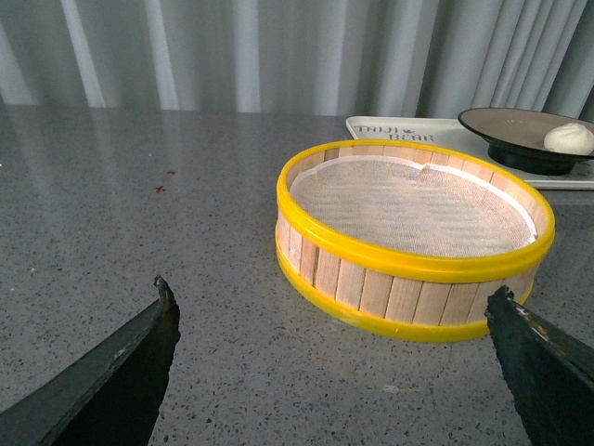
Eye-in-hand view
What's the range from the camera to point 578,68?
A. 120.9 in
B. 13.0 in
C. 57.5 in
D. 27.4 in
D.
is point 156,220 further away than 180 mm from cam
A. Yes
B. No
A.
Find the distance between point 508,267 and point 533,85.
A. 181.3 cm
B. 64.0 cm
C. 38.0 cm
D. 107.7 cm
B.
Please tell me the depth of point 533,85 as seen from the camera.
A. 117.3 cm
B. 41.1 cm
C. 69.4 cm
C.
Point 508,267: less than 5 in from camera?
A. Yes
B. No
B.
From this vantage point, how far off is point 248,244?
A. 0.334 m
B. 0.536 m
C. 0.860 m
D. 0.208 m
A.
